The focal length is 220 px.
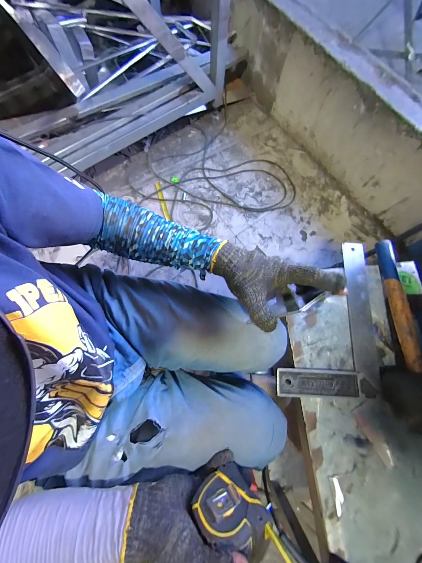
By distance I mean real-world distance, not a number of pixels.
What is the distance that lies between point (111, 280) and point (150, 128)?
91.2 cm

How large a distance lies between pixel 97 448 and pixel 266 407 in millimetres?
257

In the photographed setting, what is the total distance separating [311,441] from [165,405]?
25.4cm

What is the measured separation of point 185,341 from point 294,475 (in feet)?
2.233

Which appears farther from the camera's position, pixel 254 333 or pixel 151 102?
pixel 151 102

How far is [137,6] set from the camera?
65.3 cm

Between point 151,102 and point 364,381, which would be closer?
point 364,381

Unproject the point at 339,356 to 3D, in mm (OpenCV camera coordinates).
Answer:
(239, 139, 414)

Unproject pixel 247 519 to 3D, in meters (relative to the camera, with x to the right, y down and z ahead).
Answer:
(0.041, 0.271, 0.253)

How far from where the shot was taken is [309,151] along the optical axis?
1107mm

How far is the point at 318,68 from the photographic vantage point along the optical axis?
0.883 m

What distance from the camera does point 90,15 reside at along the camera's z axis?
95.9 centimetres

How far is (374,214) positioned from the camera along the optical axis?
1.046m

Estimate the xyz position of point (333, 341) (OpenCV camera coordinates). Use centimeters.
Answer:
(23.2, 11.3, 42.0)

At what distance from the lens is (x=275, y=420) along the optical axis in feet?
1.124

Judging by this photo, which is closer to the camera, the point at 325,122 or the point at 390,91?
the point at 390,91

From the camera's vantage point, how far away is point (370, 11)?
0.906 m

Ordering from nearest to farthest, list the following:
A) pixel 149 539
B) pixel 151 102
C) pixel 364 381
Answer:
pixel 149 539 < pixel 364 381 < pixel 151 102

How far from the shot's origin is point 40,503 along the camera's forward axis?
0.933 ft

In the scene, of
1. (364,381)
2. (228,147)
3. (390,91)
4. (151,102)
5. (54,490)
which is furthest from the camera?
(228,147)

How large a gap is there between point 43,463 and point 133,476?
0.120 m

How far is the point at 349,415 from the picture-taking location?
15.36 inches

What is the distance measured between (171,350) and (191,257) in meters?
0.155
